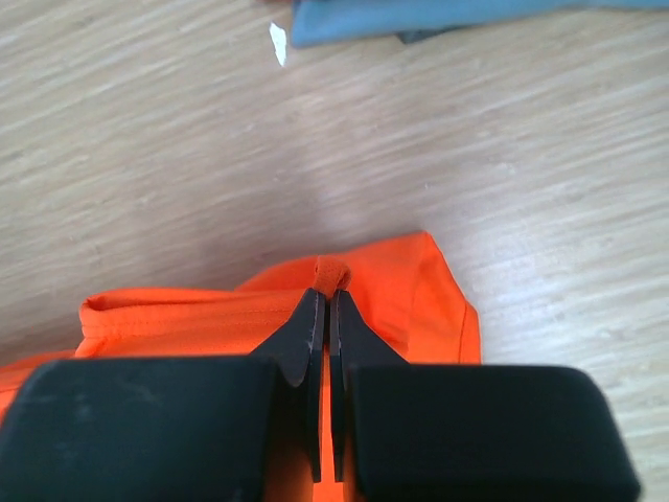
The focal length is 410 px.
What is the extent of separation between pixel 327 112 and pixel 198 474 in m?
0.275

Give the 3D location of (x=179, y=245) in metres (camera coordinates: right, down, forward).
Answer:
(-0.116, -0.004, 0.303)

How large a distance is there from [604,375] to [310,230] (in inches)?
8.50

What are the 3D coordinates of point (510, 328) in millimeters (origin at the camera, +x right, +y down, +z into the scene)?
(116, 52, 271)

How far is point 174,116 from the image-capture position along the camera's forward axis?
0.298 m

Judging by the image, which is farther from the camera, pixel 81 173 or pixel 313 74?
pixel 81 173

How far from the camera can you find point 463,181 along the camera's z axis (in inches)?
10.63

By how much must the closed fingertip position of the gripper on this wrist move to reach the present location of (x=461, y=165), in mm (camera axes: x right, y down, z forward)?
(86, -74, 120)

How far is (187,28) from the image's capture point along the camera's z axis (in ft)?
0.960

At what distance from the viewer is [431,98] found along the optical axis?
0.886 feet

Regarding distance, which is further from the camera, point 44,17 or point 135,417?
point 44,17

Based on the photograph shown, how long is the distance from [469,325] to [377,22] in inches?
7.79

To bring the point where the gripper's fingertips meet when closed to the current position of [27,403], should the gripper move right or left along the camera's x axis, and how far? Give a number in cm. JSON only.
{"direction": "left", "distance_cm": 2.2}

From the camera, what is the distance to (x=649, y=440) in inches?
10.30

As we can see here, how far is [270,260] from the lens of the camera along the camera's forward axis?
0.961 feet

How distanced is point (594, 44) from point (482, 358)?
8.36 inches

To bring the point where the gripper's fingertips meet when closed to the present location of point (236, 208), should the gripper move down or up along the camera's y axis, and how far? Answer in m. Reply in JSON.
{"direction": "up", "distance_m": 0.048}

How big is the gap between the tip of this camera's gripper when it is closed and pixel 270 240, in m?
0.152

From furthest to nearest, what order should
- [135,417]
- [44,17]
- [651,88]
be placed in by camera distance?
[44,17], [651,88], [135,417]

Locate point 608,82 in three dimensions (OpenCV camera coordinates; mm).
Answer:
(171, -106, 254)

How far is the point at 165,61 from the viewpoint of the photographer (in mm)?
296

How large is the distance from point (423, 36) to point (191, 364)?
283 mm

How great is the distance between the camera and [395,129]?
0.275 metres

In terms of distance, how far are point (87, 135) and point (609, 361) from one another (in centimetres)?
40.3

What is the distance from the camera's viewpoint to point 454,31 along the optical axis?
0.266 meters

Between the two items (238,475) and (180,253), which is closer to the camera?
(238,475)

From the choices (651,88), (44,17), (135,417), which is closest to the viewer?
(135,417)
